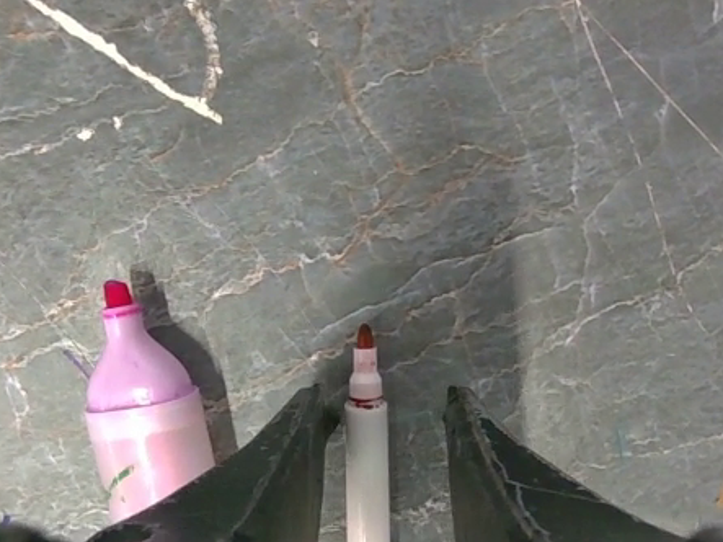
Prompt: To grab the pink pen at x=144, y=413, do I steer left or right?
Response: left

